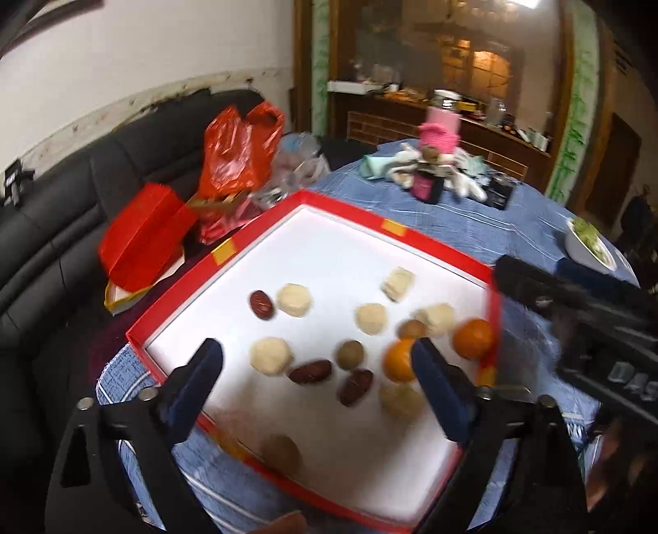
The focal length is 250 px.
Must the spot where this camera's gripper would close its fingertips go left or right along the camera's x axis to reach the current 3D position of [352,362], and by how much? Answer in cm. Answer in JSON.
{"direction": "right", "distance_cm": 2.7}

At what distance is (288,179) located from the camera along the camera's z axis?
0.850 meters

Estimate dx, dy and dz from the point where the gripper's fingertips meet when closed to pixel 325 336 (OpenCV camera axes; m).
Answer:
(0.007, 0.020, 0.071)

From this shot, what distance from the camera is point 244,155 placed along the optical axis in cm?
74.0

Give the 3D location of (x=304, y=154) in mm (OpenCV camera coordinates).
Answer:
(-51, -497, 1018)

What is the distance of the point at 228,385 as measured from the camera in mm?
167

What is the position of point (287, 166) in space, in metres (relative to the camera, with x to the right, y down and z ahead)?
(-0.119, -0.421, 0.972)

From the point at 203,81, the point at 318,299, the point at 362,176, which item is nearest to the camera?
the point at 318,299

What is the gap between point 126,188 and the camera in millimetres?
702

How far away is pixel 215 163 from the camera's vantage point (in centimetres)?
73.2

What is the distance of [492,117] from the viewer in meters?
0.825

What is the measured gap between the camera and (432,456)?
0.129 m

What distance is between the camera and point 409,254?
276 mm

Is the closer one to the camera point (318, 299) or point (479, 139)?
point (318, 299)

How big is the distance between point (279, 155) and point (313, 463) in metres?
1.038

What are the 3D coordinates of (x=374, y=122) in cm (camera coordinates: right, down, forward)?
(30.4, -76.8, 114.7)

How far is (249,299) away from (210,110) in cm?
115.8

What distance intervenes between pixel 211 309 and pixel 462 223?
0.363m

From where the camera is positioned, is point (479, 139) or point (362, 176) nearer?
point (362, 176)

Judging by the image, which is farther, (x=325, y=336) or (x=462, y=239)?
(x=462, y=239)

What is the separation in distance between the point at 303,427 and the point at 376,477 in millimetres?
63

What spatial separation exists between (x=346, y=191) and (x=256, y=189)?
0.491 metres

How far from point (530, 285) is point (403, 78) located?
1512 mm

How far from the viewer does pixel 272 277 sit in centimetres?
24.4

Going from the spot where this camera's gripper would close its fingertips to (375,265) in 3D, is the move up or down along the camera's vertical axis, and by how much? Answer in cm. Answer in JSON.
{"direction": "up", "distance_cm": 3.9}

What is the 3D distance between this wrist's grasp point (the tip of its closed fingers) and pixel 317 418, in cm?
7.2

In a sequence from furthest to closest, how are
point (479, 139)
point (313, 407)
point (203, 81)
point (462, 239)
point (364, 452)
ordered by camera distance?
1. point (203, 81)
2. point (479, 139)
3. point (462, 239)
4. point (313, 407)
5. point (364, 452)
